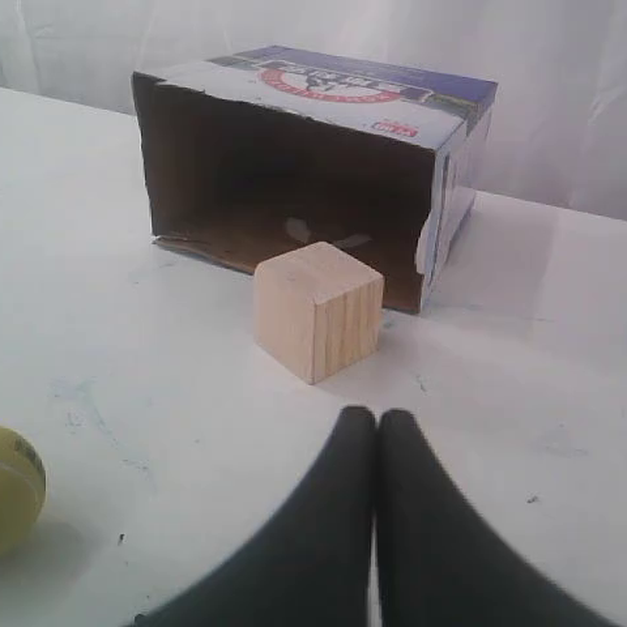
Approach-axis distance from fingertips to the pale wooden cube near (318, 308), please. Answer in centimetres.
25.0
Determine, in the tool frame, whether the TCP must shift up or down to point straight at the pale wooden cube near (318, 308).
down
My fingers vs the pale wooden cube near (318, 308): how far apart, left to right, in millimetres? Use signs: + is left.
32
